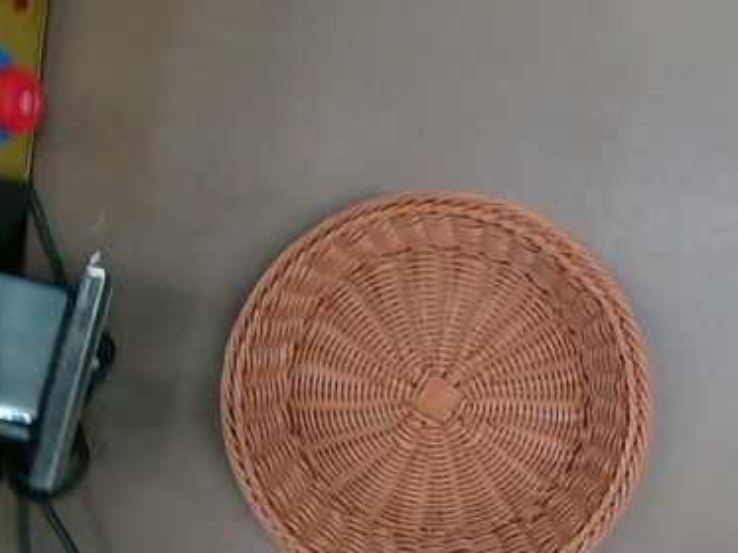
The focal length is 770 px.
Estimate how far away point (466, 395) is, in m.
0.559
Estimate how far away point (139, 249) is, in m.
0.567
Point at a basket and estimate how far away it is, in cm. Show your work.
Location: (437, 401)
Endpoints: (223, 401), (652, 401)
Apparent size = 652 - 223 = 429 px
Real size ≈ 29.2 cm
Distance from the camera = focal length · real size / apparent size = 770 · 29.2 / 429 = 52.4 cm
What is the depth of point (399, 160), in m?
0.552
